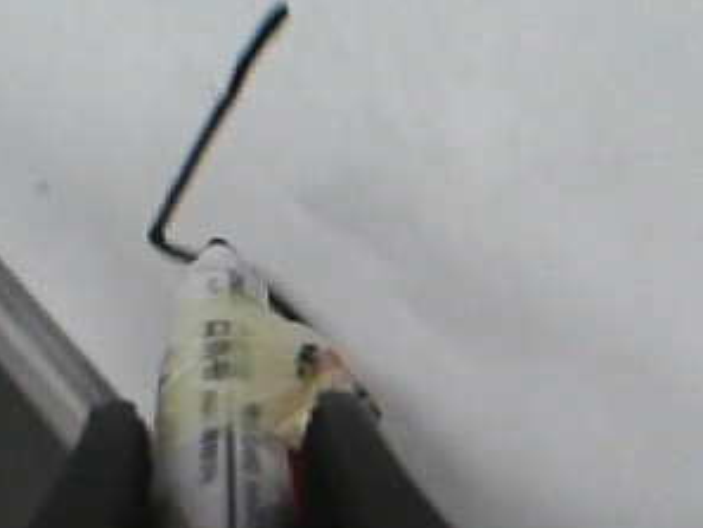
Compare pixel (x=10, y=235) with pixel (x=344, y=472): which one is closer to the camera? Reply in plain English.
The nearer one is pixel (x=344, y=472).

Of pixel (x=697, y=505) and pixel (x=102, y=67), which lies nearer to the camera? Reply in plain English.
Pixel (x=697, y=505) is nearer.

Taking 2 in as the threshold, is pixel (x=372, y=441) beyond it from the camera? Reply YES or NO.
YES

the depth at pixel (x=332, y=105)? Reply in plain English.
I'd say 9.0 in.

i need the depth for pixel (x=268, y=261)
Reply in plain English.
It's 9.5 in away.

